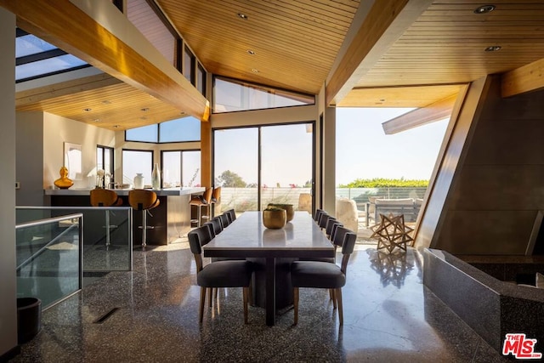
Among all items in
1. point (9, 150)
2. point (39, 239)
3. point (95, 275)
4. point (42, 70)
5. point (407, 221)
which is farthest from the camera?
point (407, 221)

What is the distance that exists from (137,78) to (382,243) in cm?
467

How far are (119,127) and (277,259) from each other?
776 cm

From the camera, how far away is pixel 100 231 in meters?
4.41

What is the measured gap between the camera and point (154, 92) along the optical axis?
17.6ft

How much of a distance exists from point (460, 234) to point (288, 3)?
4278 millimetres

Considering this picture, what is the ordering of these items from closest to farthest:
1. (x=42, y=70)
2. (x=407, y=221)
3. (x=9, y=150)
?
(x=9, y=150), (x=42, y=70), (x=407, y=221)

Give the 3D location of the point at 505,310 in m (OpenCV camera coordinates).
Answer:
(1.69, 0.93, 2.39)

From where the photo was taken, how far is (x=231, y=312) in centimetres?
301

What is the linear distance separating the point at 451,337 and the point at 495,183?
11.4 feet

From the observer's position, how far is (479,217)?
5.21 m

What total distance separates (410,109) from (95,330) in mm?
7077

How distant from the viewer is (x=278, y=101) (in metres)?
7.79

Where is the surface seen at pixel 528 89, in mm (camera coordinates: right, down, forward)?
(3207, -1149, 4137)

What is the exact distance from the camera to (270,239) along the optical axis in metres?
2.68

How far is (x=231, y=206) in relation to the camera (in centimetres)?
830

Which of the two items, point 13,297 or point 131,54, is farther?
point 131,54

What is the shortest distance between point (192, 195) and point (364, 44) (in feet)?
17.9

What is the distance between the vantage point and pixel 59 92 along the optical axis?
5.64m

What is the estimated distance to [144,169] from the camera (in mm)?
10703

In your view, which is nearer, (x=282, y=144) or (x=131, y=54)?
(x=131, y=54)

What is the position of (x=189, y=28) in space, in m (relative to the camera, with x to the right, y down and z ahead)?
(-1.55, -2.86, 6.19)

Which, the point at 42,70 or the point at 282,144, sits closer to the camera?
the point at 42,70
